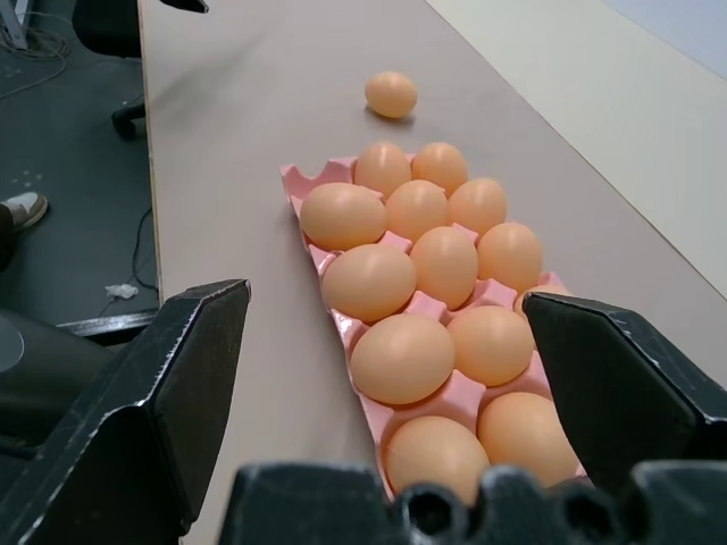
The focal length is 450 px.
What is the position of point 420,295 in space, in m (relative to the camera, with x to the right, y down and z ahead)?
(0.032, 0.013, 0.232)

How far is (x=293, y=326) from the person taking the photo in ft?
0.832

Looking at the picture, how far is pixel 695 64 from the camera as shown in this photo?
2.082 ft

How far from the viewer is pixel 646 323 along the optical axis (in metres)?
0.072

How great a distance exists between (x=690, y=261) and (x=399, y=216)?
0.239 metres

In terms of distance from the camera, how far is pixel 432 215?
266 millimetres

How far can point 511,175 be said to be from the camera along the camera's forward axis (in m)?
0.382

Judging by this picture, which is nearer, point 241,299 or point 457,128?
point 241,299

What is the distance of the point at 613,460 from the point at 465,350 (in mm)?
141

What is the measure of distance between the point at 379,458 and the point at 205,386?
131 mm

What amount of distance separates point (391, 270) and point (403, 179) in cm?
9.9

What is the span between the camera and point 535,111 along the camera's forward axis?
18.38 inches

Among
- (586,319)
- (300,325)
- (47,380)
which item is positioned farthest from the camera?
(47,380)

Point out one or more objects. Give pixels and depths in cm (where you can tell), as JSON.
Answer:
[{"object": "carton", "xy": [312, 183]}, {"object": "loose egg", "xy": [390, 94], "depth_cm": 38.8}]

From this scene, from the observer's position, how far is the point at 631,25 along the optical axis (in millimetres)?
724

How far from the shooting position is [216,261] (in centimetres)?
27.6

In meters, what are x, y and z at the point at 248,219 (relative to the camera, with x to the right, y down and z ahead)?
(-0.074, -0.035, 0.304)

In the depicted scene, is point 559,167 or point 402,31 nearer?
point 559,167
